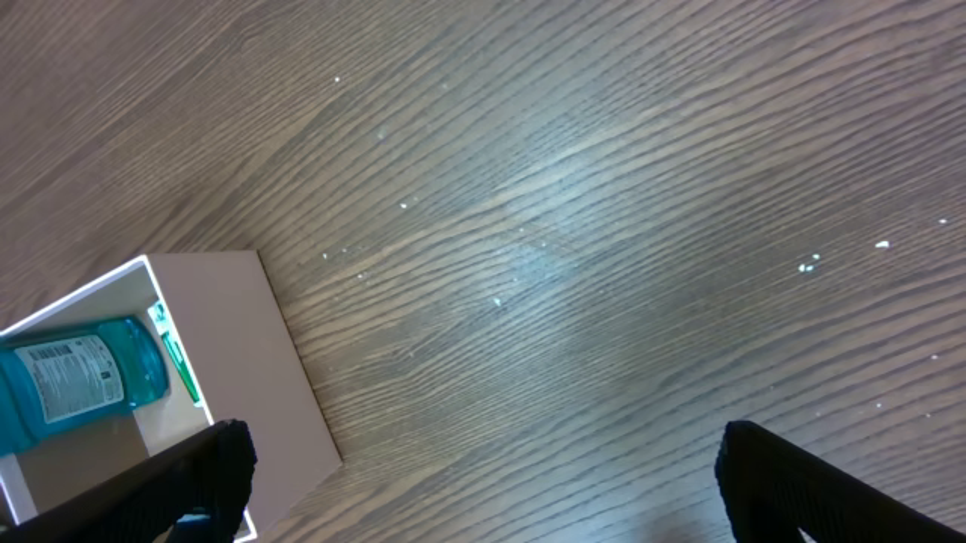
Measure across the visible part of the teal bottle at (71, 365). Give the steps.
True size ≈ 7.4 cm
Opposite edges: (62, 331), (86, 423)
Size in the image = √((86 − 62)² + (423 − 331)²) = 95 px
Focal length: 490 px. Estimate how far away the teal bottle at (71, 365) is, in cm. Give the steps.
Distance = focal length × true size / size in the image = 490 × 7.4 / 95 = 38.2 cm
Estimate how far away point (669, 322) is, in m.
0.32
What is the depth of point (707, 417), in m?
0.32
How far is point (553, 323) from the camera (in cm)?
34.1
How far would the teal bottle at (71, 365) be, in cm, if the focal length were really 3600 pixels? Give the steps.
Distance = focal length × true size / size in the image = 3600 × 7.4 / 95 = 280.4 cm
